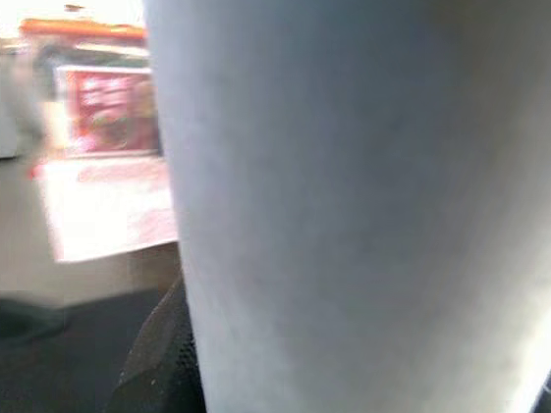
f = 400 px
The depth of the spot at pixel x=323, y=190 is 5 cm.
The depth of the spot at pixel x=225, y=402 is 6 cm.
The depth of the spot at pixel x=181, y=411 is 6 cm.
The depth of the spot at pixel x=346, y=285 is 5 cm.
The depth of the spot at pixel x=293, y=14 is 4 cm.
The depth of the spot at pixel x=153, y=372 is 6 cm.
